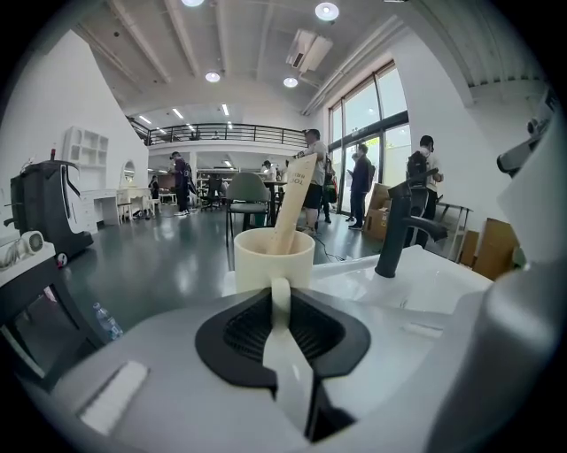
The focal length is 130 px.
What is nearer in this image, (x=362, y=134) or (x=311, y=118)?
(x=362, y=134)

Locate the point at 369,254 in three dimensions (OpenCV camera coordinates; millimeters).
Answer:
(1074, 365, 1400)

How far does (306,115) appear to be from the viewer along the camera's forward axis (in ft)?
18.361

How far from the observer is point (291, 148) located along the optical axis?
222.97 inches

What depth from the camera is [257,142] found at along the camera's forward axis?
520.8 centimetres

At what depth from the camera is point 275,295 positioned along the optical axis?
0.088m

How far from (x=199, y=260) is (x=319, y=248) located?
4.218 ft

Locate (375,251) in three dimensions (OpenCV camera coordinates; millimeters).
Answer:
(1225, 359, 1488)

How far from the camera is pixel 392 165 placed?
8.290 feet

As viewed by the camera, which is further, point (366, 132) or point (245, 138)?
point (245, 138)

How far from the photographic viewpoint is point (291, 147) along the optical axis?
5643 mm

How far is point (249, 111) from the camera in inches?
196.26

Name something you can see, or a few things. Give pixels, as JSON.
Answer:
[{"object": "cup", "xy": [273, 257]}, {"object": "pale toiletry tube", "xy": [295, 199]}]

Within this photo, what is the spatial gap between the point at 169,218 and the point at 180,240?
1696 millimetres

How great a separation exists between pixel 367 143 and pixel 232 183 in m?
4.101

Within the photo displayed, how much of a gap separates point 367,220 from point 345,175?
264.9 centimetres

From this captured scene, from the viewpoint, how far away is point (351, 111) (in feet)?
11.439

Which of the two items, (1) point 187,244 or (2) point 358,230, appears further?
(2) point 358,230
